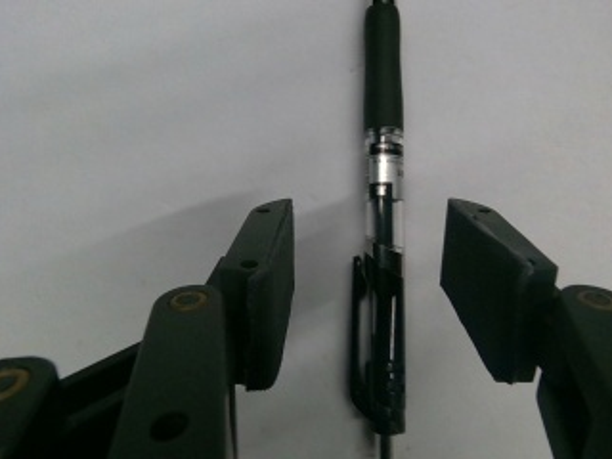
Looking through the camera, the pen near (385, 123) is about 119 mm away.
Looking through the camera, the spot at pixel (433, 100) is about 131 mm away.
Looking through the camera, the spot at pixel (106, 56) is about 121 mm away.
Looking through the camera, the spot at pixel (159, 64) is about 123 mm away.
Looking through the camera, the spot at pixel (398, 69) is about 123 mm away.
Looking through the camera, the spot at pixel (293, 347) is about 121 mm away.
